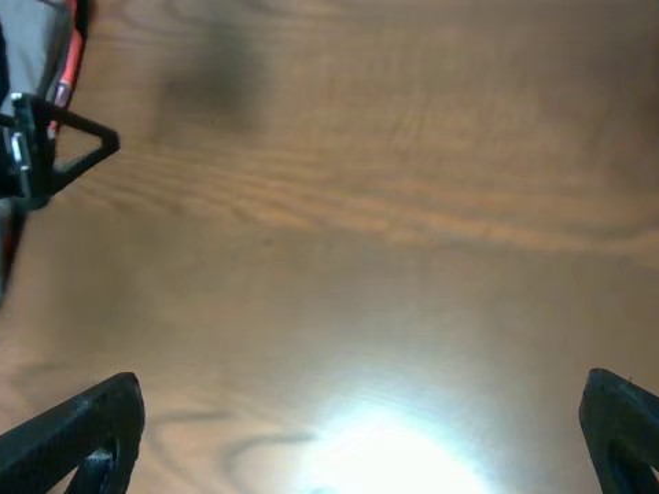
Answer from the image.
What's the distance from my viewpoint to the surface at 309,346? -> 39.5cm.
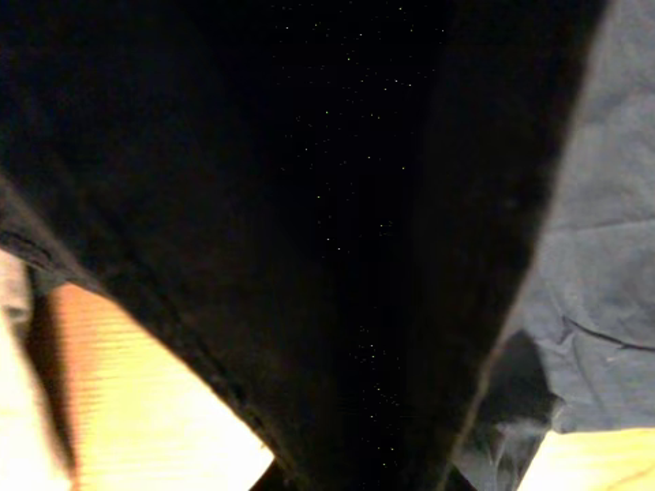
What's the distance from my viewpoint to the surface at 34,413? -> 21.9cm.
